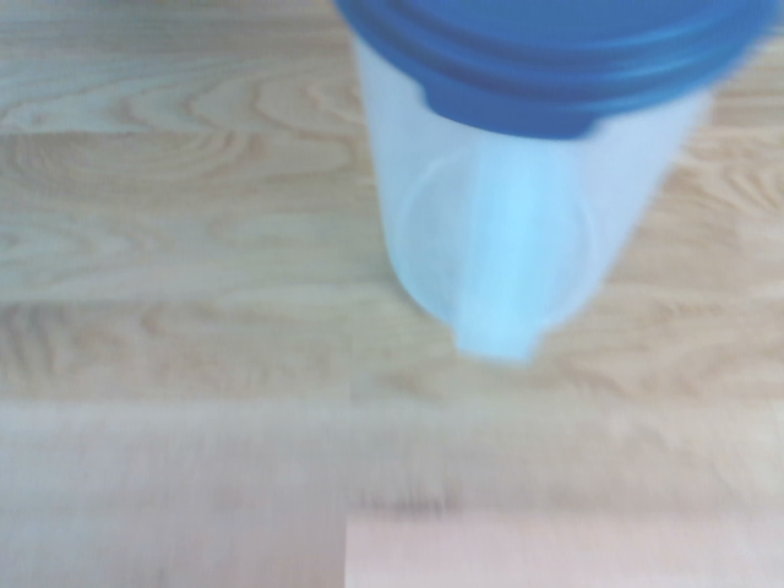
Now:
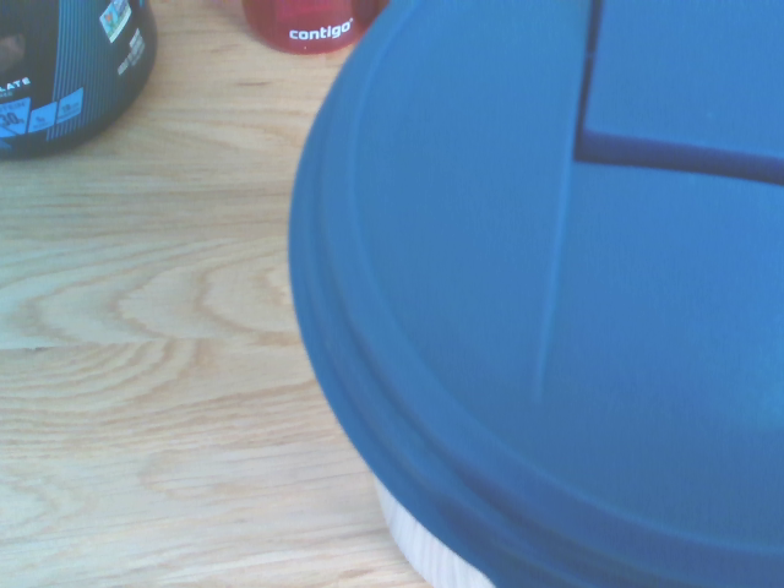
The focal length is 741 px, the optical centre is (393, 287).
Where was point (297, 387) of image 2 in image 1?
[327, 172]
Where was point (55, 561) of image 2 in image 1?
[141, 281]
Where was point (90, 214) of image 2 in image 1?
[168, 35]
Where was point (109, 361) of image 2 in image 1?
[183, 145]
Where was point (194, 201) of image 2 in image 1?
[251, 28]
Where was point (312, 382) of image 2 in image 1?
[340, 169]
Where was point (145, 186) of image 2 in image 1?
[212, 15]
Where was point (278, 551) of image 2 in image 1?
[308, 284]
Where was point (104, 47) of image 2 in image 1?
out of view
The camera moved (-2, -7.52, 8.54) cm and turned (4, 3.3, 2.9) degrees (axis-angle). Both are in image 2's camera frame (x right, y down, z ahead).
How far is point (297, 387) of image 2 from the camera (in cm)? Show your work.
Same point in image 1: (327, 172)
Lens distortion: small
With the camera's turn undone = (327, 172) rotated by (-4, -3.3, -2.9) degrees = (280, 228)
Shift in y = 228 - 387 = -159 px
Pixels from centre = 228 - 287 = -59 px
Depth = (focal length × move down - pixels from centre × move ahead) / shift = (741 × (-7.52) - (-59) × 8.54) / (-159) = (-5572.32 - (-503.86)) / (-159) = -5068.46 / (-159) = 31.9 cm
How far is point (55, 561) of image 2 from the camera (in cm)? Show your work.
Same point in image 1: (141, 281)
Lens distortion: small
With the camera's turn undone = (141, 281) rotated by (-4, -3.3, -2.9) degrees = (93, 347)
Shift in y = 347 - 561 = -214 px
Pixels from centre = 347 - 287 = 60 px
Depth = (focal length × move down - pixels from centre × move ahead) / shift = (741 × (-7.52) - 60 × 8.54) / (-214) = (-5572.32 - 512.4) / (-214) = -6084.72 / (-214) = 28.4 cm
